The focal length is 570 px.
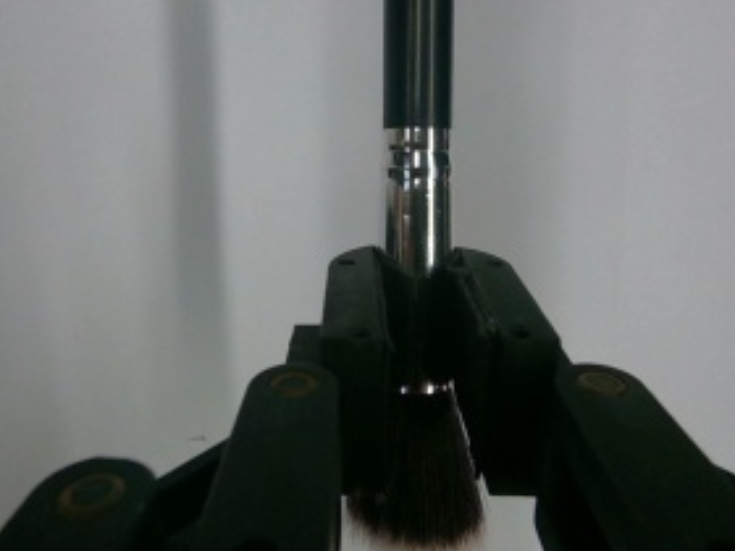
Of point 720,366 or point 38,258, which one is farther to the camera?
point 720,366

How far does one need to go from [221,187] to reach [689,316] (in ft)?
0.61

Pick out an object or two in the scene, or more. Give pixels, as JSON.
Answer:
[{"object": "makeup brush", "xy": [416, 184]}]

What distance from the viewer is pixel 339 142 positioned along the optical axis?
0.18 meters

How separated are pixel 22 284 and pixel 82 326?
20mm

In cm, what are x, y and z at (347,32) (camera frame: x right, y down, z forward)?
(-0.6, -7.4, 17.2)

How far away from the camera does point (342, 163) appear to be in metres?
0.18

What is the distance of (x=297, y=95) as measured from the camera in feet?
0.57

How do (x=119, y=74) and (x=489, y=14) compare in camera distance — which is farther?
(x=489, y=14)

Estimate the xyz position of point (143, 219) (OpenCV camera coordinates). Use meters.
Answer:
(-0.067, -0.017, 0.169)

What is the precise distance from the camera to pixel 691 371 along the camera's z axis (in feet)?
0.76

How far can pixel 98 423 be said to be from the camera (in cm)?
17.8

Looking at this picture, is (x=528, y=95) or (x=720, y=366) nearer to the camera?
(x=528, y=95)

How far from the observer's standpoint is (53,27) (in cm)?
15.3

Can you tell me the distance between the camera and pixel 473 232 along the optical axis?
19.6 centimetres

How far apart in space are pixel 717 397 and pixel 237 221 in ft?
0.68

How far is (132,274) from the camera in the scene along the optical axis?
172mm

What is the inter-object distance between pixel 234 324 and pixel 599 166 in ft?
0.45
